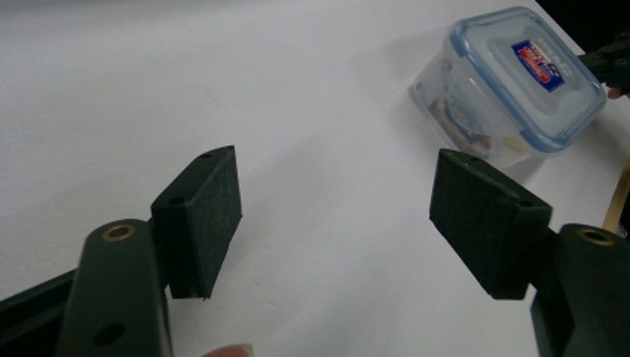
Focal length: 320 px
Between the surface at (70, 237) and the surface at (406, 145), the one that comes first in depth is the surface at (70, 237).
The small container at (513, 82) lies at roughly 17.9 cm from the camera.
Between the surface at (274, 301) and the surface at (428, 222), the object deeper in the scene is the surface at (428, 222).
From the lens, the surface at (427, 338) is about 14.5 cm away.
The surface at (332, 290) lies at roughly 13.8 cm from the camera.
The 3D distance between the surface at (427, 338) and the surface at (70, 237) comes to 14.9 cm.
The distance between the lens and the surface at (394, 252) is 16.0 cm.
